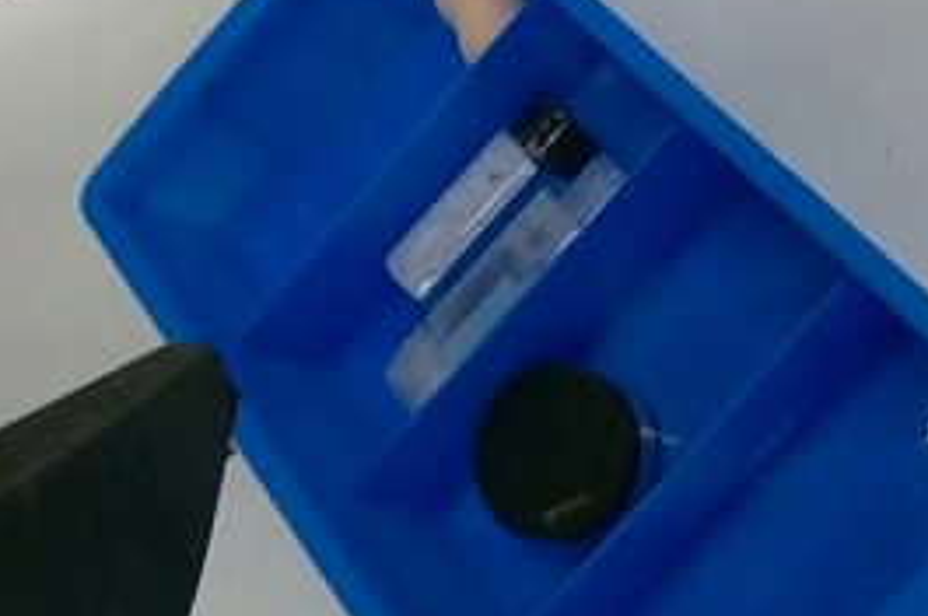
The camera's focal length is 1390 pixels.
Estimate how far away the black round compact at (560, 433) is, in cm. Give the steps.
Physical span ≈ 6.0 cm
Edges: (560, 365), (560, 540)
Span in the image = 540 - 365 = 175 px
Distance from the camera = focal length * physical span / span in the image = 1390 * 6.0 / 175 = 47.7 cm
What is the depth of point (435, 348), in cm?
50.0
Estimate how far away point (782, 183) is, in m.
0.409
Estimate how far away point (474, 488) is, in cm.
51.5
